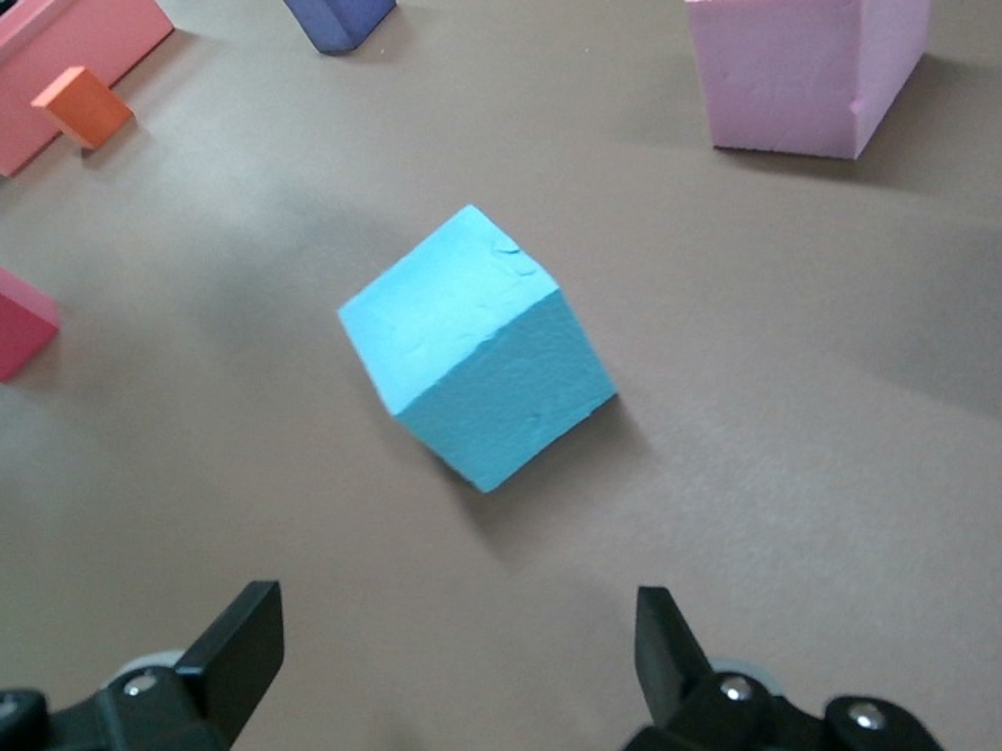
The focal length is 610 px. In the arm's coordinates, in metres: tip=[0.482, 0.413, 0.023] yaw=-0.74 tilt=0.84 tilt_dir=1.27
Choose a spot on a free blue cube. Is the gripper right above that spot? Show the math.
Free blue cube: pixel (478, 346)
Spot straight below the gripper: (515, 624)
Gap right in the picture ≈ 0.018 m, after correcting for the viewing angle (in raw pixels, the point is left of the landing spot)
Gap up in the picture ≈ 0.061 m
Picture right, in the arm's axes = (cos(yaw), sin(yaw)) = (cos(-0.74), sin(-0.74)) = (0.738, -0.674)
Picture up, in the arm's axes = (-sin(yaw), cos(yaw)) = (0.674, 0.738)
Move = gap right · picture right + gap up · picture up = 0.018 · (0.738, -0.674) + 0.061 · (0.674, 0.738) = (0.054, 0.033) m
Goal = tip + move = (0.482, 0.413) + (0.054, 0.033) = (0.536, 0.446) m
Length of the move = √(0.054² + 0.033²) = 0.063 m
Lined up (within 0.02 m)? 0.063 ≥ 0.02, so no
